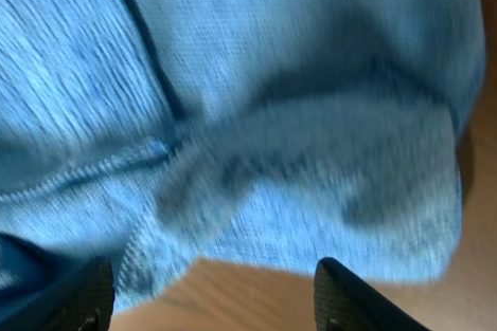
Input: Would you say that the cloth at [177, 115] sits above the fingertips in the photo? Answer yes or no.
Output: Yes.
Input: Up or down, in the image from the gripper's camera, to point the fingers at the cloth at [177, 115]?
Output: Move up in the image.
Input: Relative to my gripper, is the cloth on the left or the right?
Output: Left.
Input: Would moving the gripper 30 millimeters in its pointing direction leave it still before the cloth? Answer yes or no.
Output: Yes
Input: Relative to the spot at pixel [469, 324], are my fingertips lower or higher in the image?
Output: The fingertips are higher in the image.
